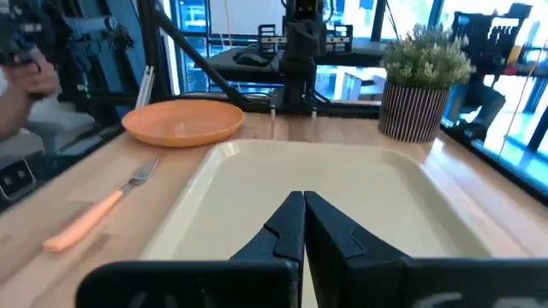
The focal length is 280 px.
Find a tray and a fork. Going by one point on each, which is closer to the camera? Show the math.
Tray: pixel (372, 182), depth ≈ 43.7 cm
Fork: pixel (79, 229), depth ≈ 31.0 cm
Comparison: 31.0 < 43.7
Closer to the camera: fork
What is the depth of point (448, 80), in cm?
54.5
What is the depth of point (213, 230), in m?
0.323
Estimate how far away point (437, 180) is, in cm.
45.9
